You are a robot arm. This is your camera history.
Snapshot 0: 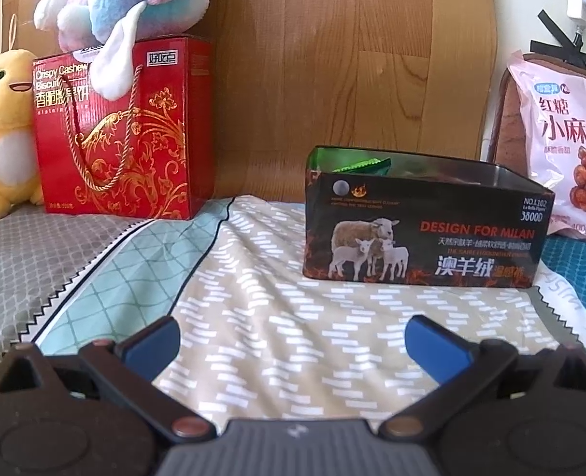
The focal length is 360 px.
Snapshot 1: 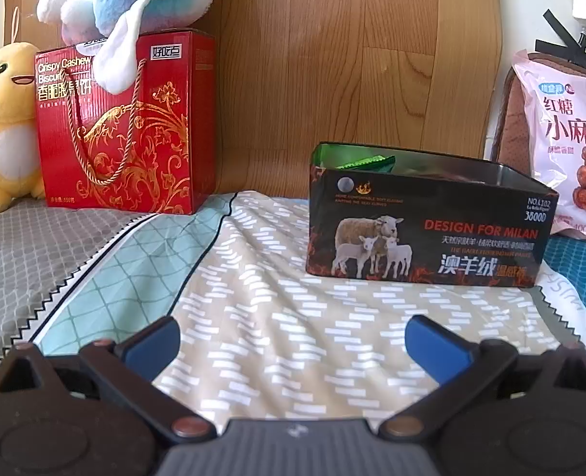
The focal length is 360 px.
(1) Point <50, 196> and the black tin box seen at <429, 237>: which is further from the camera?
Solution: Point <50, 196>.
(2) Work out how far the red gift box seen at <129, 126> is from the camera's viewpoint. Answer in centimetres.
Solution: 32.6 cm.
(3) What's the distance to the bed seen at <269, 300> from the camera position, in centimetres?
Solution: 23.0 cm.
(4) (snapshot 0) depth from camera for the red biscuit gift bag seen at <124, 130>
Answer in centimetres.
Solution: 33.8 cm.
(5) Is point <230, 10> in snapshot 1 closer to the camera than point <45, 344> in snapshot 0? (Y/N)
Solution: N.
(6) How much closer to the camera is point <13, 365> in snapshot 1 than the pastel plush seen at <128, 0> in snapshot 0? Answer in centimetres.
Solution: 18.3 cm.
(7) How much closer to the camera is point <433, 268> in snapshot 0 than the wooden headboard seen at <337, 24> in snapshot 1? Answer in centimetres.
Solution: 10.9 cm.
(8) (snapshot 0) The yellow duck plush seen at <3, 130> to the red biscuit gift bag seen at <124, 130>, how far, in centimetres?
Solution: 17.9 cm.
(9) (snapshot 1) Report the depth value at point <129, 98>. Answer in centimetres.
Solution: 32.4 cm.
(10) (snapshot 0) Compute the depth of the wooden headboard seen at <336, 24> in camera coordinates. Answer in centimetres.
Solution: 36.8 cm.
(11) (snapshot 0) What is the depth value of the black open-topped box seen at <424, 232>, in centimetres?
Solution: 24.8 cm.
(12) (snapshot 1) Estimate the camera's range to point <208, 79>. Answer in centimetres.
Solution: 37.4 cm.
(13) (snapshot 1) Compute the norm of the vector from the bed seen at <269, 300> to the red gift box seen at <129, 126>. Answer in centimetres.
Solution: 23.6 cm.
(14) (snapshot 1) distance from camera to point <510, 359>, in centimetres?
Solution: 7.9 cm.
